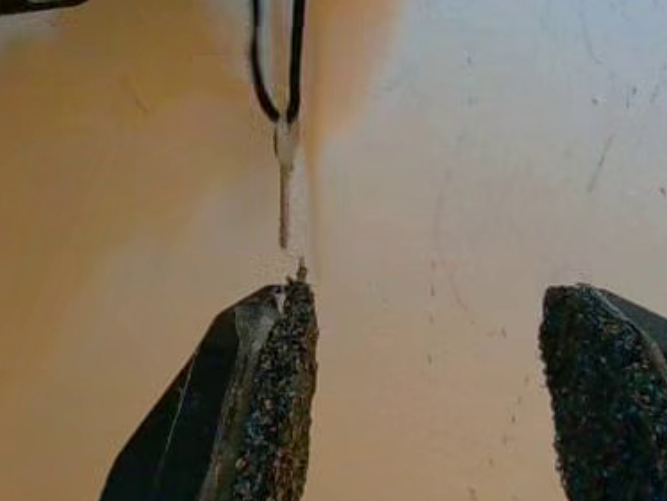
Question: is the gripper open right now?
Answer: Yes, there's a wide gap between its two jaws.

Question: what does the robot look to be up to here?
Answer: It seems to be lining up its open gripper near a thin pointed item with a black loop, maybe to grab it.

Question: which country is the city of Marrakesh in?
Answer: Morocco

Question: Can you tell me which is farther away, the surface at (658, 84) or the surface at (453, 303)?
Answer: the surface at (453, 303)

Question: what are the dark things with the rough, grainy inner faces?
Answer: They're the gripper's two jaws.

